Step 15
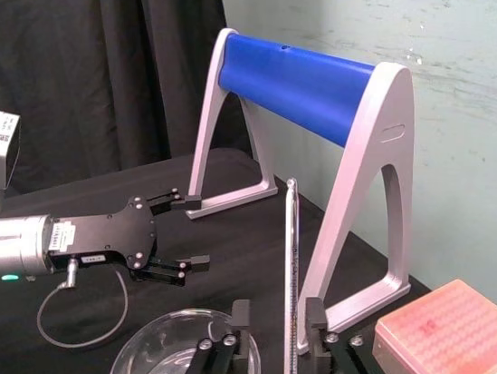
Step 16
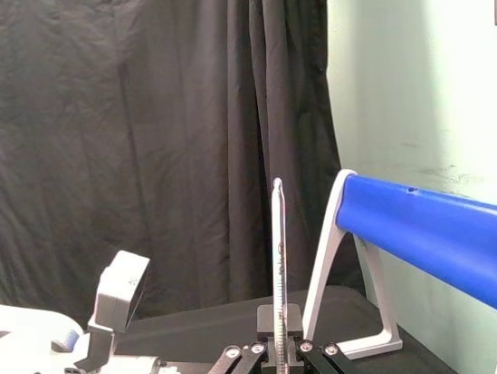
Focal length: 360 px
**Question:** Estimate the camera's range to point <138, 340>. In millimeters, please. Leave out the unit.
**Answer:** 616

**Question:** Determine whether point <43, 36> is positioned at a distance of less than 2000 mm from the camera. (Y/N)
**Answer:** Y

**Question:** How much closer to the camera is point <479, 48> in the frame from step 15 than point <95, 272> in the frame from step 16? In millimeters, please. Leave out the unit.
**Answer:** 744

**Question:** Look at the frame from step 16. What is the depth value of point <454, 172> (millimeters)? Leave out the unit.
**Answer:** 775

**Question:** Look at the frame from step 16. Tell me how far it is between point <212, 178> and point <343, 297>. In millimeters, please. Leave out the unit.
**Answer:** 568

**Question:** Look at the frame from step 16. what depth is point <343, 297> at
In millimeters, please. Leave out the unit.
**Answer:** 690

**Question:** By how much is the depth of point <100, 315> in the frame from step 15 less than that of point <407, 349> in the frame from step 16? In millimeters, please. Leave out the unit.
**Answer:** 106

